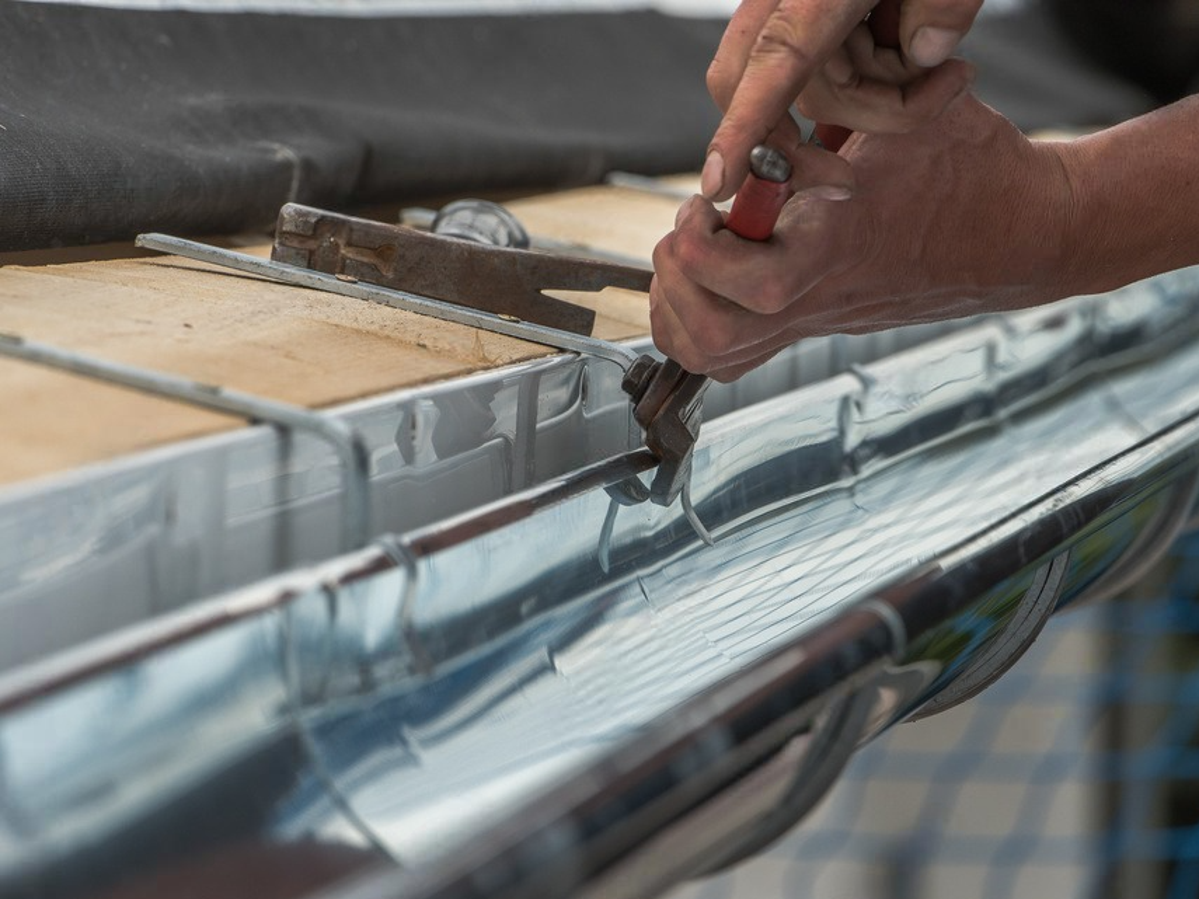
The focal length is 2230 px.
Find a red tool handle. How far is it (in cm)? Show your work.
Pixel: (760, 195)
Edges: (745, 237), (777, 150)
Span in the image = √((777 - 745)² + (237 - 150)²) = 93 px
True span ≈ 2.3 cm
Depth = focal length × true span / span in the image = 2230 × 2.3 / 93 = 55.2 cm
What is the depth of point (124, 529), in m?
0.49
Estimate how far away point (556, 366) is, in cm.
59.1
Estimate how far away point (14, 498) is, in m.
0.47
